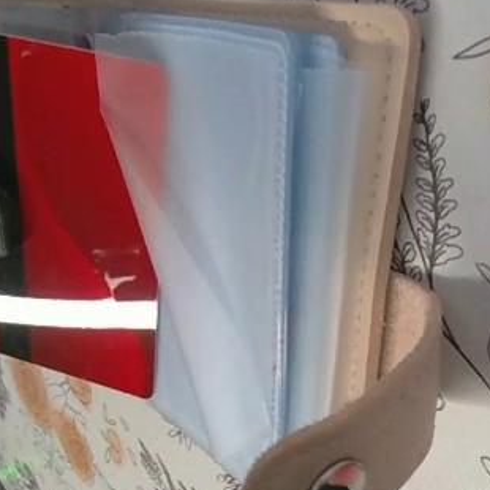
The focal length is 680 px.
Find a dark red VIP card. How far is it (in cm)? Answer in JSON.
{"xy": [64, 302], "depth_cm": 16.8}
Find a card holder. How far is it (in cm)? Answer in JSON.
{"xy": [353, 452], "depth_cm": 8.9}
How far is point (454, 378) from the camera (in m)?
0.111
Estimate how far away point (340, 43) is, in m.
0.104
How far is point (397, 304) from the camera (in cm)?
11.3
